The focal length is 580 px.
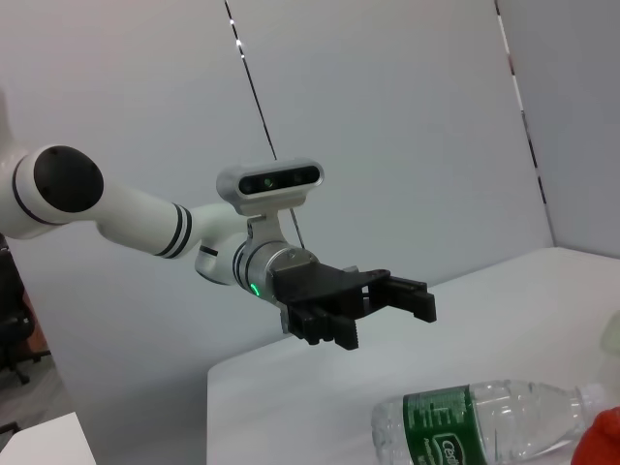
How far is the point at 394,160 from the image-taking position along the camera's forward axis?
0.932 metres

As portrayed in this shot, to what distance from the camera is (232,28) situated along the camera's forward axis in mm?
859

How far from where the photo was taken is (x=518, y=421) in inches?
17.22

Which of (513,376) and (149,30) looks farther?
(149,30)

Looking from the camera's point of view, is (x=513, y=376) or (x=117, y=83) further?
(x=117, y=83)

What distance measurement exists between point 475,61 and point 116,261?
632 millimetres

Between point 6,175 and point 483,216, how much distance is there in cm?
71.7

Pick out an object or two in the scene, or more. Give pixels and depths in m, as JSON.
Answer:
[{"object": "bottle", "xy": [485, 431], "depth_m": 0.433}]

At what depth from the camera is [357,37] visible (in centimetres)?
89.7

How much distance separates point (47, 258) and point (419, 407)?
61.6 centimetres

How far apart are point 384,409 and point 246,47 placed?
59.5 cm

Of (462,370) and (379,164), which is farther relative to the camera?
(379,164)

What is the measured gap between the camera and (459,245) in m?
0.967

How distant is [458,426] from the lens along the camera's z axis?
17.19 inches

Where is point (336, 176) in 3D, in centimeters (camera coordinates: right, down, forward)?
(3.2, -9.0, 92.0)

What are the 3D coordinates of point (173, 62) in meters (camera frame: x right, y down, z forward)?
(-0.204, -0.245, 0.844)

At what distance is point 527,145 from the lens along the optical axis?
968 millimetres

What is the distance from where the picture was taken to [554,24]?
810 mm
